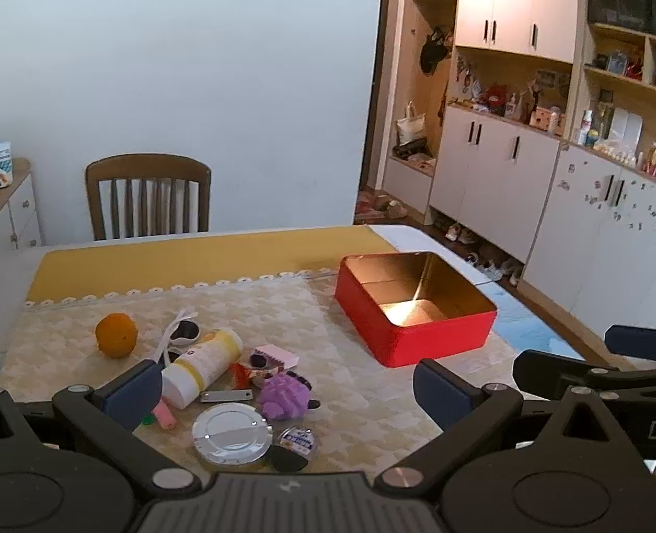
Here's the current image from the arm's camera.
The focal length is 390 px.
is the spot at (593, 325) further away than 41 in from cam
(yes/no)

Yes

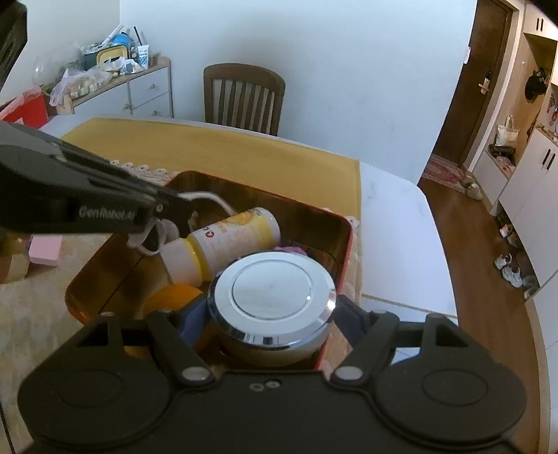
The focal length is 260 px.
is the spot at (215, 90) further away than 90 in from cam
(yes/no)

No

